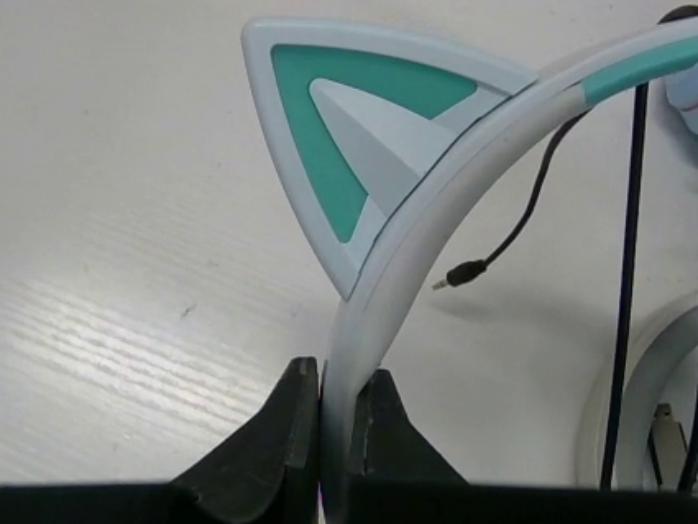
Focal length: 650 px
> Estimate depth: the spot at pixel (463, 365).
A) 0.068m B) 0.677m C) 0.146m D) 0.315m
D) 0.315m
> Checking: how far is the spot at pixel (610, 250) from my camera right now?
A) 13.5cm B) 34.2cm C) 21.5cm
B) 34.2cm
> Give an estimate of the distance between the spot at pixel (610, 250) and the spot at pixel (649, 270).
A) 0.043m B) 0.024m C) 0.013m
B) 0.024m
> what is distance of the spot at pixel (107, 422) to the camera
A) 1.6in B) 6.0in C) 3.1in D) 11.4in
D) 11.4in
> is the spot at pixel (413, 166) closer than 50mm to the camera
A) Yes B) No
B) No
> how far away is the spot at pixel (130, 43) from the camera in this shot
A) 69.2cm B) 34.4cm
B) 34.4cm
